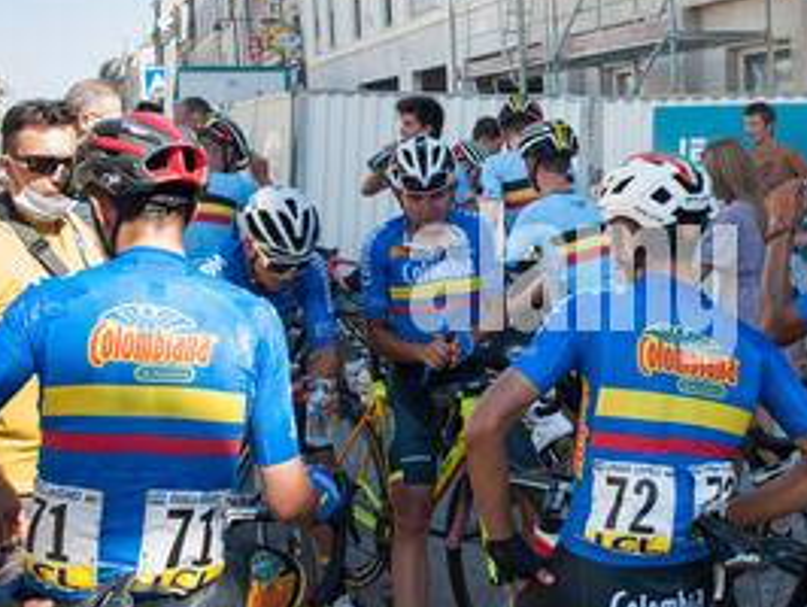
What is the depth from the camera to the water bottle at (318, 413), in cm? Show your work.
Edge pixels: (320, 378), (317, 448)
True size parallel to the image plane: about 28.5 cm
Size in pixels = sqrt((320 - 317)^2 + (448 - 378)^2) = 70 px
Focal length: about 1280 px
Distance from the camera = focal length * true size / size in pixels = 1280 * 28.5 / 70 = 521.1 cm
